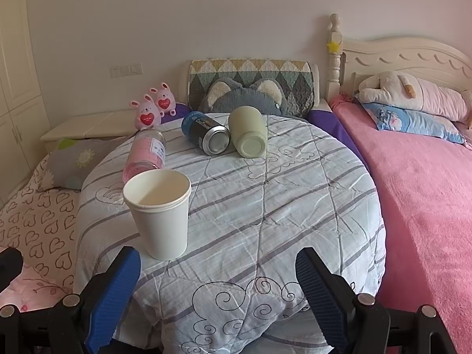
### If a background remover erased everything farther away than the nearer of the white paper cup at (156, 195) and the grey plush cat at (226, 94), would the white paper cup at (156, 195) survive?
Yes.

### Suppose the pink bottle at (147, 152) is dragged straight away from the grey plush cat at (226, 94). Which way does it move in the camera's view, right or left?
Left.

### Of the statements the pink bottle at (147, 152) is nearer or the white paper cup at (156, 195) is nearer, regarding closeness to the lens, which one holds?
The white paper cup is nearer.

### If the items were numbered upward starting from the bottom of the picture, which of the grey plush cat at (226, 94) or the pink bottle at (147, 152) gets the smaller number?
The pink bottle.

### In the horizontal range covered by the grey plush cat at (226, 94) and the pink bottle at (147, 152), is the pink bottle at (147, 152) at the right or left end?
Left.

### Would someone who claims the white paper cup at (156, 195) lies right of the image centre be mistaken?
Yes.

